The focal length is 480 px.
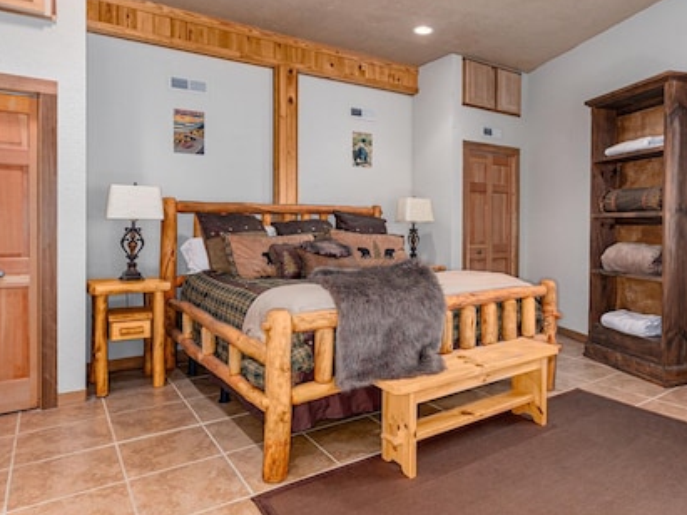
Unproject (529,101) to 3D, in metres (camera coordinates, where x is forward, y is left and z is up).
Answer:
(5.19, -2.13, 1.79)

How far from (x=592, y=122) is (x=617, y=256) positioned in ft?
4.01

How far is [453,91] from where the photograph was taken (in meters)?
4.79

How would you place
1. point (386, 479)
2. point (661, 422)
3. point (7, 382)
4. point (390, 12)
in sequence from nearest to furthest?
1. point (386, 479)
2. point (661, 422)
3. point (7, 382)
4. point (390, 12)

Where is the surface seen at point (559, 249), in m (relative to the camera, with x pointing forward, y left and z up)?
(4.81, -2.27, 0.08)

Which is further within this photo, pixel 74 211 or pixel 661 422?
pixel 74 211

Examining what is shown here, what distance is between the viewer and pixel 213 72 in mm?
4273

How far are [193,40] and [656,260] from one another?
4.11 metres

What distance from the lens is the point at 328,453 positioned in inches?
99.5

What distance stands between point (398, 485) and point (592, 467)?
3.10 ft

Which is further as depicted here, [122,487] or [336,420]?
[336,420]

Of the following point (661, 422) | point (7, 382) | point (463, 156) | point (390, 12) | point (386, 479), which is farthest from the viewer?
point (463, 156)

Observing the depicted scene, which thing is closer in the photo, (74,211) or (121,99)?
(74,211)

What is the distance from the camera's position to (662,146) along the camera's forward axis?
3.30 meters

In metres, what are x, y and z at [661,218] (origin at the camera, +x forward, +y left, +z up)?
(3.45, -2.46, 0.30)

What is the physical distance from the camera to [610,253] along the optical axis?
12.3ft

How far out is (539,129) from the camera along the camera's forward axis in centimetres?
505

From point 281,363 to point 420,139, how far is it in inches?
145

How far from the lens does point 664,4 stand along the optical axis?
3491mm

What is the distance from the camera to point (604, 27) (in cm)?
401

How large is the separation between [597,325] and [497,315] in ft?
5.12

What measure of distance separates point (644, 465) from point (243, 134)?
3861mm

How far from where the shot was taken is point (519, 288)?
3.04m
